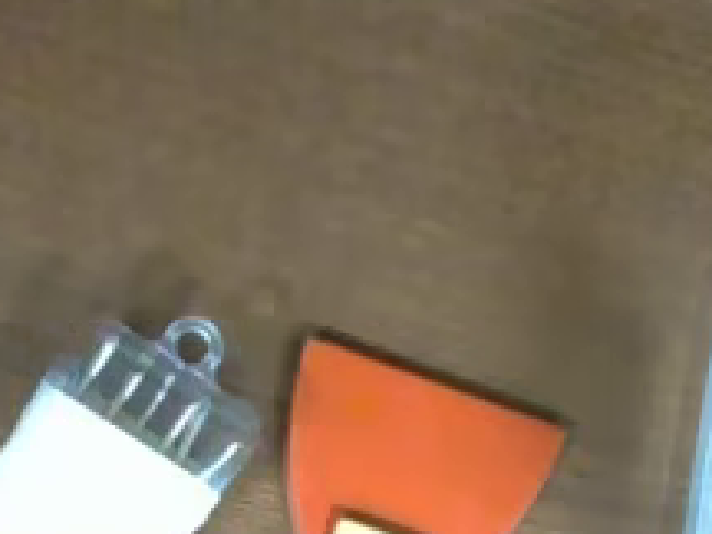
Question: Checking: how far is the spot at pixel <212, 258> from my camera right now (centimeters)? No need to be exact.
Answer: ~39 centimetres

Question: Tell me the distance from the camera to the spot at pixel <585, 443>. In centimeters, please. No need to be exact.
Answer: ~39 centimetres

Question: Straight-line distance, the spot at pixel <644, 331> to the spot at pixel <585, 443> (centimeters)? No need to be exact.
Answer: ~5 centimetres

